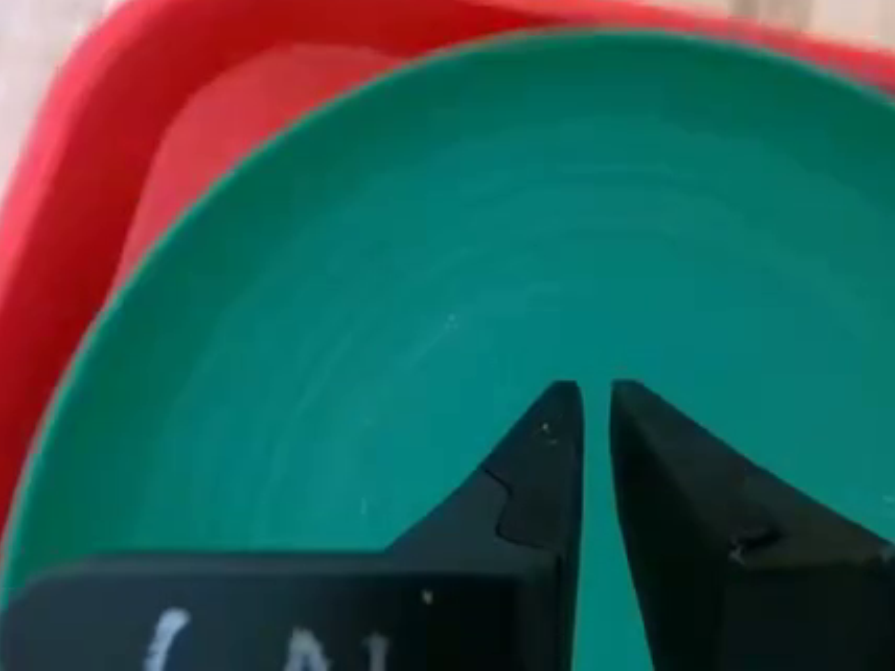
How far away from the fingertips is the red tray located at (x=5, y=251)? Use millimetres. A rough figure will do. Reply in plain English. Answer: Distance from the fingertips to the red tray located at (x=5, y=251): 149 millimetres.
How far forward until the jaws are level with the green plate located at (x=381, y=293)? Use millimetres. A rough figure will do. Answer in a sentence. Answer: Counting only the direction the gripper points, the green plate located at (x=381, y=293) is ahead of the jaw tips by 55 millimetres.
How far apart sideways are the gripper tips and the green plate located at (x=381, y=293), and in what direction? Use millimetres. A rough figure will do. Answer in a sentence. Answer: To line the gripper up with the green plate located at (x=381, y=293), it needs to move 46 millimetres left.
